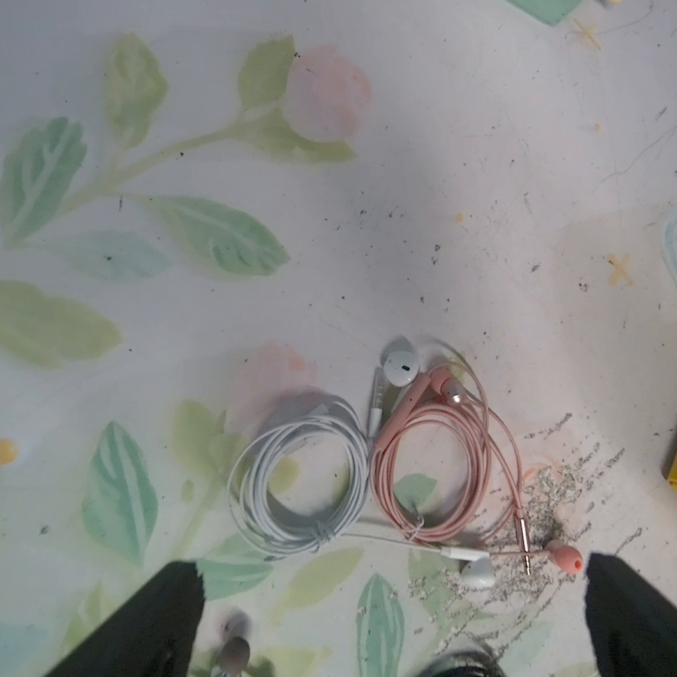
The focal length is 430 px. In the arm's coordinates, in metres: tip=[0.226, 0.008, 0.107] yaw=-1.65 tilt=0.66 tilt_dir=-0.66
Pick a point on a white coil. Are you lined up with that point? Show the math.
White coil: pixel (255, 495)
Going straight down, the gripper lands at: (301, 463)
Error right in the picture: about -0.019 m
Error up in the picture: about -0.009 m
Picture right, in the arm's axes = (cos(yaw), sin(yaw)) = (cos(-1.65), sin(-1.65)) = (-0.079, -0.997)
Picture up, in the arm's axes = (-sin(yaw), cos(yaw)) = (0.997, -0.079)
Move = error right * picture right + error up * picture up = -0.019 * (-0.079, -0.997) + (-0.009) * (0.997, -0.079) = (-0.007, 0.020) m
New position = tip + move = (0.226, 0.008) + (-0.007, 0.020) = (0.219, 0.028) m
Distance to move = sqrt((-0.007)^2 + 0.020^2) = 0.021 m
Lined up (within 0.02 m)? 0.021 >= 0.02, so no
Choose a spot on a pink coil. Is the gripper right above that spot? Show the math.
Pink coil: pixel (446, 422)
Going straight down, the gripper lands at: (301, 463)
Error right in the picture: about 0.070 m
Error up in the picture: about 0.013 m
Picture right, in the arm's axes = (cos(yaw), sin(yaw)) = (cos(-1.65), sin(-1.65)) = (-0.079, -0.997)
Picture up, in the arm's axes = (-sin(yaw), cos(yaw)) = (0.997, -0.079)
Move = error right * picture right + error up * picture up = 0.070 * (-0.079, -0.997) + 0.013 * (0.997, -0.079) = (0.007, -0.071) m
New position = tip + move = (0.226, 0.008) + (0.007, -0.071) = (0.233, -0.063) m
Distance to move = sqrt(0.007^2 + (-0.071)^2) = 0.071 m
Lined up (within 0.02 m)? 0.071 >= 0.02, so no
